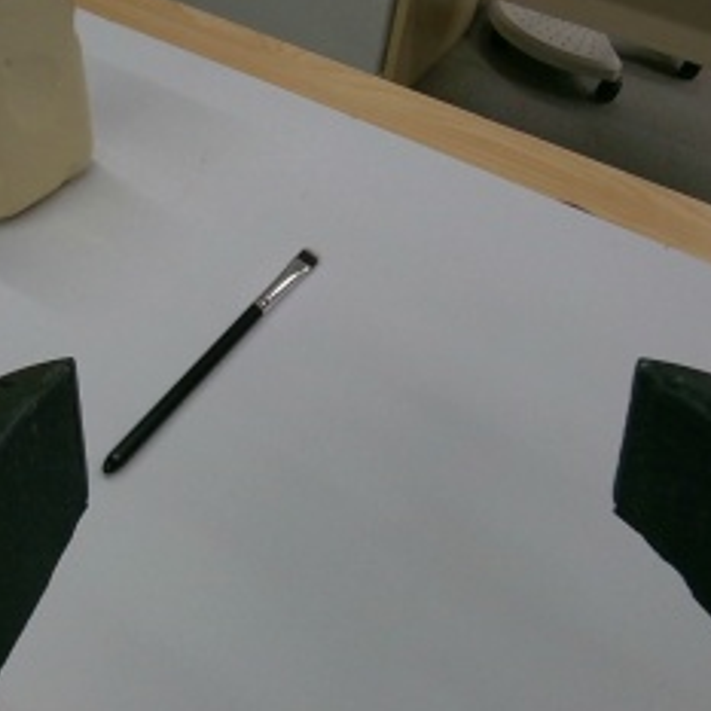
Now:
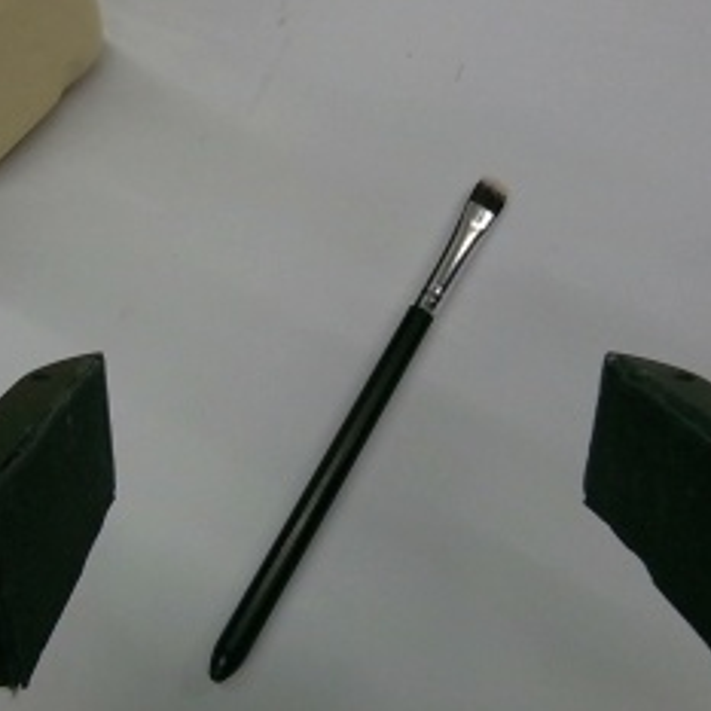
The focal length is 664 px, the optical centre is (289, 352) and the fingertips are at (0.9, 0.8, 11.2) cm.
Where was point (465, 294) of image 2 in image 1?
[286, 309]
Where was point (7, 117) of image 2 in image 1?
[30, 187]
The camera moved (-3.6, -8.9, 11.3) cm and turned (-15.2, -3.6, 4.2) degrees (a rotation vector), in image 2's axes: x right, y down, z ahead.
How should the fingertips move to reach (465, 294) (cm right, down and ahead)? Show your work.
Match in image 1: (286, 309)
Lens distortion: small
Corrected for the turn = (286, 309) rotated by (15.2, 3.6, -4.2) degrees = (319, 123)
Disparity in y = 123 − 294 = -171 px
Pixels from centre = 123 − 352 = -229 px
Depth = (focal length × move down − pixels from centre × move ahead) ÷ disparity = (664 × (-8.9) − (-229) × 11.3) ÷ (-171) = (-5909.6 − (-2587.7)) ÷ (-171) = -3321.9 ÷ (-171) = 19.4 cm
Right of the camera = (x − centre x) × depth ÷ focal length = (465 − 289) × 19.4 ÷ 664 = 5.1 cm
Down from the camera = (y − centre y) × depth ÷ focal length = (294 − 352) × 19.4 ÷ 664 = -1.7 cm
From the fingertips = (right, down, depth) − fingertips = (5.1, -1.7, 19.4) − (0.9, 0.8, 11.2) = (4.2, -2.5, 8.2) cm
Between the fingers? no
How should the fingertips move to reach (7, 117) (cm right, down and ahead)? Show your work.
Match in image 1: (30, 187)
Lens distortion: small
Corrected for the turn = (30, 187) rotated by (15.2, 3.6, -4.2) degrees = (34, 9)
Disparity in y = 9 − 117 = -108 px
Pixels from centre = 9 − 352 = -343 px
Depth = (focal length × move down − pixels from centre × move ahead) ÷ disparity = (664 × (-8.9) − (-343) × 11.3) ÷ (-108) = (-5909.6 − (-3875.9)) ÷ (-108) = -2033.7 ÷ (-108) = 18.8 cm
Right of the camera = (x − centre x) × depth ÷ focal length = (7 − 289) × 18.8 ÷ 664 = -8.0 cm
Down from the camera = (y − centre y) × depth ÷ focal length = (117 − 352) × 18.8 ÷ 664 = -6.7 cm
From the fingertips = (right, down, depth) − fingertips = (-8.0, -6.7, 18.8) − (0.9, 0.8, 11.2) = (-8.9, -7.5, 7.6) cm
Between the fingers? no
